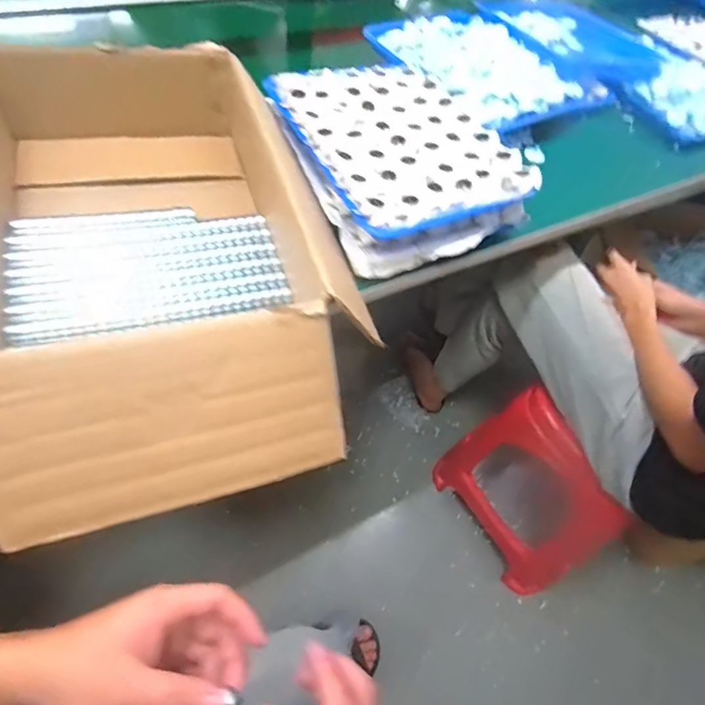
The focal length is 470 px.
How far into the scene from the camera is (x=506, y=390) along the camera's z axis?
48.22 inches

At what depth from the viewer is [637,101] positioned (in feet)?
2.819

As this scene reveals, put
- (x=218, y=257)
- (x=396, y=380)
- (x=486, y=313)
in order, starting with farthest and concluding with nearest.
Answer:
1. (x=396, y=380)
2. (x=486, y=313)
3. (x=218, y=257)

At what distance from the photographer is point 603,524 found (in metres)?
0.871

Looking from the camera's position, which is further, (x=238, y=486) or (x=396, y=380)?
(x=396, y=380)

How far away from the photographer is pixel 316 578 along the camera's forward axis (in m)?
1.012

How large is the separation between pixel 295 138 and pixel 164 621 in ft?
1.764

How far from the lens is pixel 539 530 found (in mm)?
1127

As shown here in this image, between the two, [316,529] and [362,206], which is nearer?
[362,206]

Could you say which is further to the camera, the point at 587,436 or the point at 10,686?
the point at 587,436

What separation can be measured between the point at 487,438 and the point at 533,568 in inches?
11.54

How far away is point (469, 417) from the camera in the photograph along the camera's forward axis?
4.266 feet

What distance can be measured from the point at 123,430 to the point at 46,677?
5.94 inches

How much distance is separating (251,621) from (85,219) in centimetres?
43.6

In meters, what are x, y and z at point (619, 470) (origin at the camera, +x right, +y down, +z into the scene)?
(0.405, 0.180, 0.711)

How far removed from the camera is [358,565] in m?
1.036

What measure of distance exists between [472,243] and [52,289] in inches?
18.28

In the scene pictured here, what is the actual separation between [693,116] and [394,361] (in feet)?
2.729

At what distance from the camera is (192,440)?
1.181 feet

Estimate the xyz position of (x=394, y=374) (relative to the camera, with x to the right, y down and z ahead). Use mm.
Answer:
(124, 65, 1373)

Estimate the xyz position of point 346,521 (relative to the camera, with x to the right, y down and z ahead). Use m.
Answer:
(-0.013, 0.408, 1.130)

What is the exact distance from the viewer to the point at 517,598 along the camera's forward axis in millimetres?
1061

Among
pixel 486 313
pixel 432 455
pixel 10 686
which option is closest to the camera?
pixel 10 686
